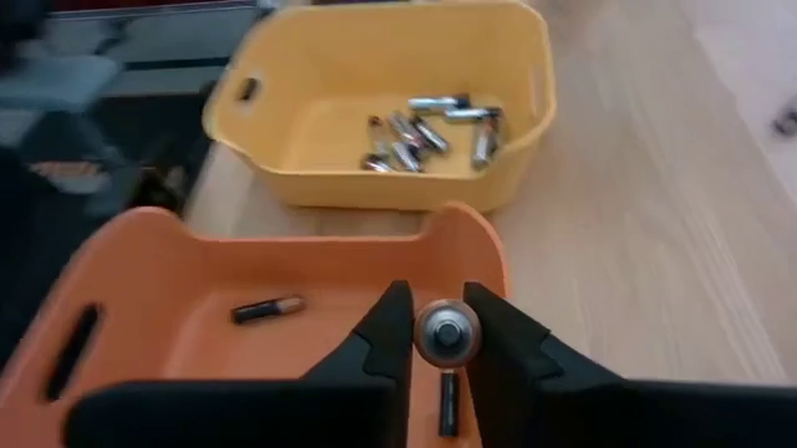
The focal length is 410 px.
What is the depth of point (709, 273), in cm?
22.9
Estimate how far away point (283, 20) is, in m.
0.285
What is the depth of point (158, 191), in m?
0.272
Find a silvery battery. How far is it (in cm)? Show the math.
Position in the image: (425, 105)
Edges: (409, 106), (469, 102)
Size in the image = √((469 - 409)² + (106 - 102)²) = 60 px
Real size ≈ 4.7 cm
Depth = focal length × real size / size in the image = 410 × 4.7 / 60 = 32.1 cm
